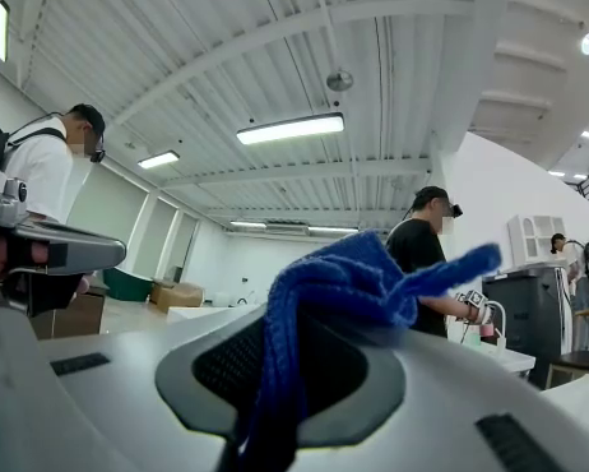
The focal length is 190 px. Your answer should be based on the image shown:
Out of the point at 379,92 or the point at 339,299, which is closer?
the point at 339,299

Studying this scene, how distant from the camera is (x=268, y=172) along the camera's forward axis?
3.034 metres

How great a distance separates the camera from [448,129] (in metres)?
1.468

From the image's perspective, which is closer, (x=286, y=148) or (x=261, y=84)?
(x=261, y=84)

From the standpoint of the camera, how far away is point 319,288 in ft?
0.304

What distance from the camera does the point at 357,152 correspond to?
2.368 m

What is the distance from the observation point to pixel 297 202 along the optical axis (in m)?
4.195

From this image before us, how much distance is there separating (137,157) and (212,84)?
9.306 ft

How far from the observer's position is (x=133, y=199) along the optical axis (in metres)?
3.820

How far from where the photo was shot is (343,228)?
445.9 cm

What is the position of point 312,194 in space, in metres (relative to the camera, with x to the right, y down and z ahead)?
(0.371, -0.820, 3.752)

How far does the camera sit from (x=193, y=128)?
225.2 cm

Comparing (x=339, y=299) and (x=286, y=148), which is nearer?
(x=339, y=299)

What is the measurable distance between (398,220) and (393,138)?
2396 mm

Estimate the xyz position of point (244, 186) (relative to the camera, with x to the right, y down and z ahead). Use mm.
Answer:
(-1051, -1008, 3826)

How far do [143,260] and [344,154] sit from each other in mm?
5178

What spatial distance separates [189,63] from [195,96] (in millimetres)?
456

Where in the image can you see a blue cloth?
[329, 282]
